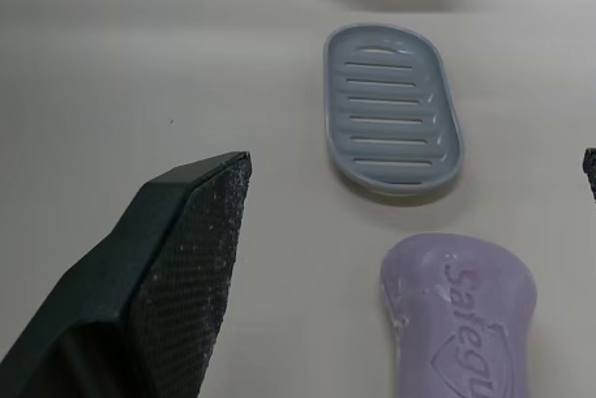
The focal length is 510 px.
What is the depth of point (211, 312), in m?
0.081
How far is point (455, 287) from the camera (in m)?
0.156
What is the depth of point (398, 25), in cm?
30.2
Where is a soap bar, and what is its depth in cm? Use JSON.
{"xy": [458, 337], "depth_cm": 14.6}
